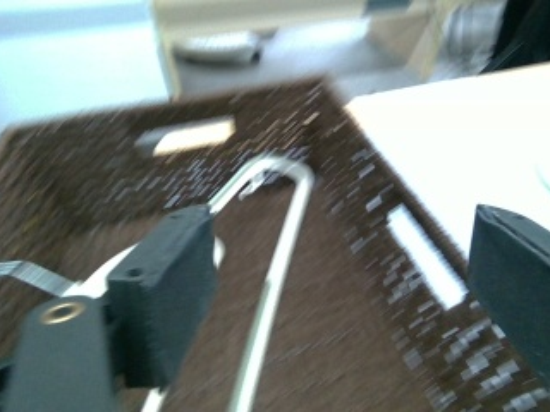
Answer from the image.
Is it more than 0.22 m from the camera to the basket near (368, 198)? Answer yes or no.
Yes.
Can you see whether the spot at pixel (325, 28) or the spot at pixel (165, 167) is farther from the camera?
The spot at pixel (325, 28).
Quick one: depth of the spot at pixel (526, 174)?
0.408 m.
What distance separates the spot at pixel (526, 174) from the basket near (368, 198)?
0.251 m.
How much distance separates the camera from the spot at pixel (415, 290)?
0.250 m.
Which is the closer of the two, the spot at pixel (189, 327) or the spot at pixel (181, 150)?
The spot at pixel (189, 327).
What's the depth of the spot at pixel (339, 186) in this frame?
0.339 m.
